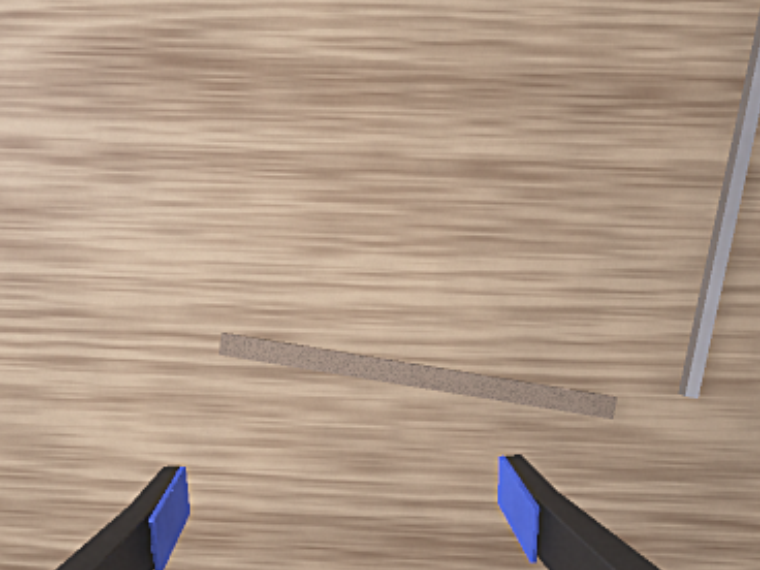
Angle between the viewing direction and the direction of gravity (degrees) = 4
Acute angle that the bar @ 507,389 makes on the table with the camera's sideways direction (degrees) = 9
